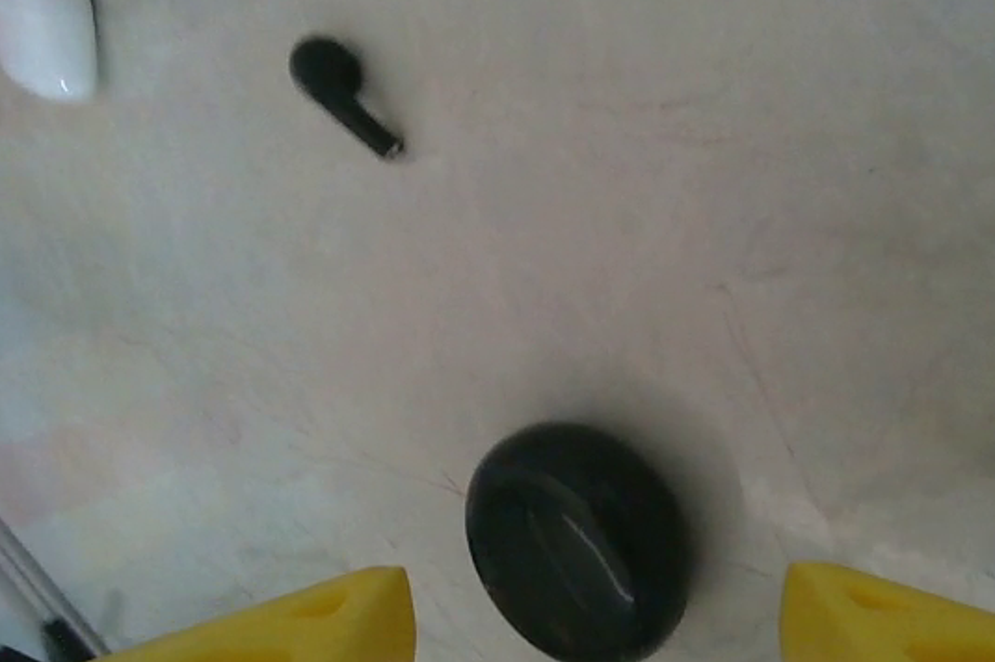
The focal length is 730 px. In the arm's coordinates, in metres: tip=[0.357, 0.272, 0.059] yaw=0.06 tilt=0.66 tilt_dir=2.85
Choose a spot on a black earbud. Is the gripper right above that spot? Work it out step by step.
Black earbud: at (344, 92)
Going straight down, the gripper lands at: (748, 472)
Error right in the picture ≈ -0.091 m
Error up in the picture ≈ 0.070 m
Picture right, in the arm's axes = (cos(yaw), sin(yaw)) = (cos(0.06), sin(0.06)) = (0.998, 0.060)
Picture up, in the arm's axes = (-sin(yaw), cos(yaw)) = (-0.060, 0.998)
Move = error right × picture right + error up × picture up = -0.091 × (0.998, 0.060) + 0.070 × (-0.060, 0.998) = (-0.095, 0.064) m
New position = tip + move = (0.357, 0.272) + (-0.095, 0.064) = (0.262, 0.336) m
Distance to move = √((-0.095)² + 0.064²) = 0.115 m
Lined up (within 0.02 m)? 0.115 ≥ 0.02, so no
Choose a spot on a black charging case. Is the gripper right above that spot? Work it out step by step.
Black charging case: at (577, 542)
Going straight down, the gripper lands at: (748, 472)
Error right in the picture ≈ -0.025 m
Error up in the picture ≈ -0.013 m
Picture right, in the arm's axes = (cos(yaw), sin(yaw)) = (cos(0.06), sin(0.06)) = (0.998, 0.060)
Picture up, in the arm's axes = (-sin(yaw), cos(yaw)) = (-0.060, 0.998)
Move = error right × picture right + error up × picture up = -0.025 × (0.998, 0.060) + (-0.013) × (-0.060, 0.998) = (-0.024, -0.014) m
New position = tip + move = (0.357, 0.272) + (-0.024, -0.014) = (0.333, 0.258) m
Distance to move = √((-0.024)² + (-0.014)²) = 0.028 m
Lined up (within 0.02 m)? 0.028 ≥ 0.02, so no
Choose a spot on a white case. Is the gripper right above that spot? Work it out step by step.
White case: at (43, 21)
Going straight down, the gripper lands at: (748, 472)
Error right in the picture ≈ -0.225 m
Error up in the picture ≈ 0.098 m
Picture right, in the arm's axes = (cos(yaw), sin(yaw)) = (cos(0.06), sin(0.06)) = (0.998, 0.060)
Picture up, in the arm's axes = (-sin(yaw), cos(yaw)) = (-0.060, 0.998)
Move = error right × picture right + error up × picture up = -0.225 × (0.998, 0.060) + 0.098 × (-0.060, 0.998) = (-0.230, 0.084) m
New position = tip + move = (0.357, 0.272) + (-0.230, 0.084) = (0.127, 0.356) m
Distance to move = √((-0.230)² + 0.084²) = 0.245 m
Lined up (within 0.02 m)? 0.245 ≥ 0.02, so no
